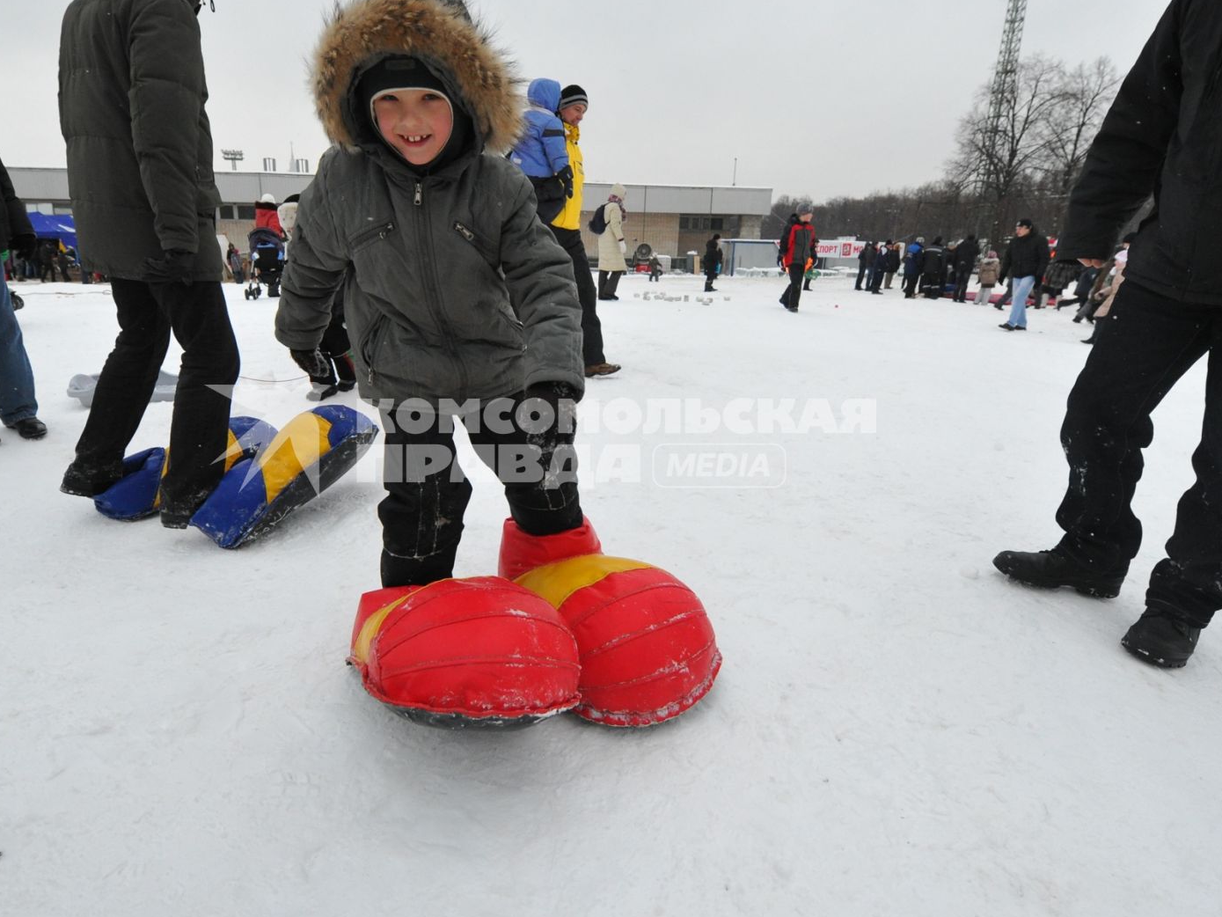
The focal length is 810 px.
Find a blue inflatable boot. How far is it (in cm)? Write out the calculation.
Pixel: (285, 474)
Opposite edges: (204, 533), (363, 415)
Size in the image = √((363 − 204)² + (533 − 415)²) = 198 px
Real size ≈ 53.5 cm
Distance = focal length × real size / size in the image = 810 × 53.5 / 198 = 218.9 cm
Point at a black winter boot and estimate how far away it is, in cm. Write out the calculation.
Pixel: (1057, 572)
Opposite edges: (993, 561), (1122, 584)
Size in the image = √((1122 − 993)² + (584 − 561)²) = 131 px
Real size ≈ 31.2 cm
Distance = focal length × real size / size in the image = 810 × 31.2 / 131 = 192.9 cm
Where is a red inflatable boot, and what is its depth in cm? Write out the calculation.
Pixel: (466, 653)
Opposite edges: (351, 638), (578, 671)
Size in the image = √((578 − 351)² + (671 − 638)²) = 229 px
Real size ≈ 37.0 cm
Distance = focal length × real size / size in the image = 810 × 37.0 / 229 = 130.9 cm
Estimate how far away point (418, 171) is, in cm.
157.2
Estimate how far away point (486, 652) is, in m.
1.287
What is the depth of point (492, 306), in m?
1.630
